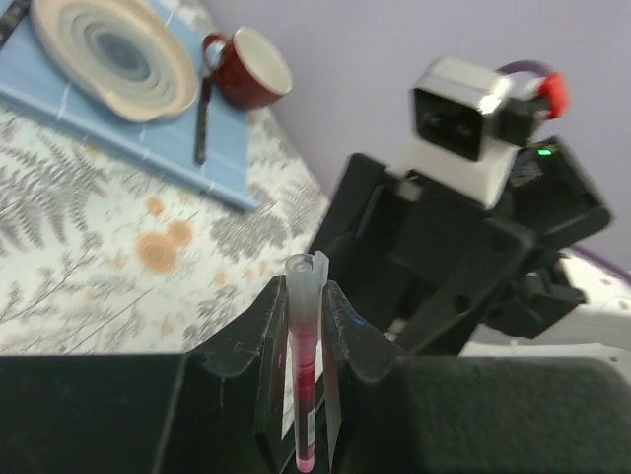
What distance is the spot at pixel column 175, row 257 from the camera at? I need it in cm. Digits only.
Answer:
40.5
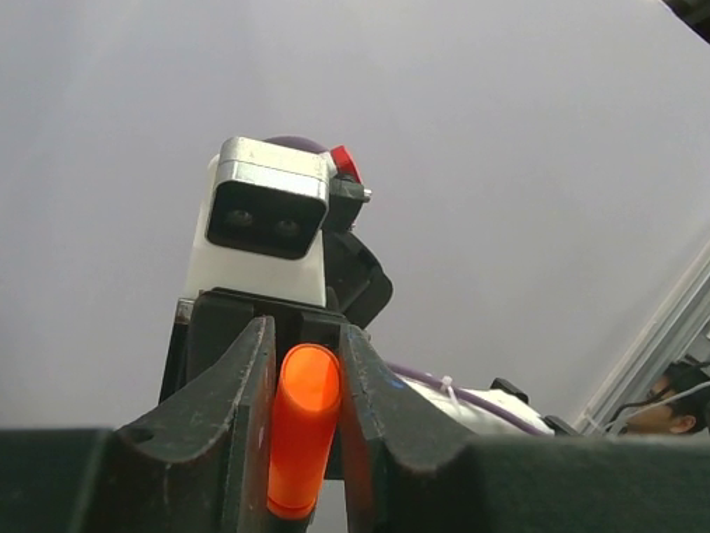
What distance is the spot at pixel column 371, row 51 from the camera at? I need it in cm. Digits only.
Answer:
68.6
